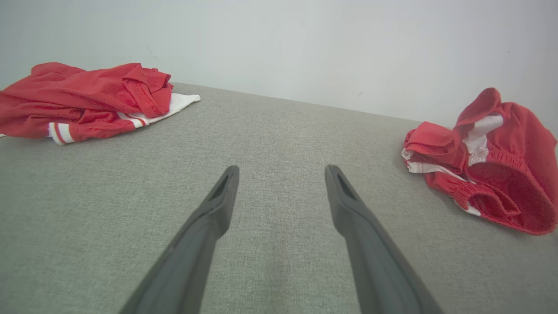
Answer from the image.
Please verify whether the lens is less than 0.11 m from the spot at (169, 203). Reply YES or NO. -> NO.
Please verify whether the lens is less than 1 m from the spot at (430, 74). Reply YES or NO. -> YES.
Please verify whether the lens is less than 0.69 m from the spot at (284, 106). Reply YES or NO. -> YES.
Please verify whether the lens is less than 0.13 m from the spot at (113, 99). Reply YES or NO. -> NO.
Please verify whether the lens is less than 0.1 m from the spot at (180, 211). Reply YES or NO. -> NO.
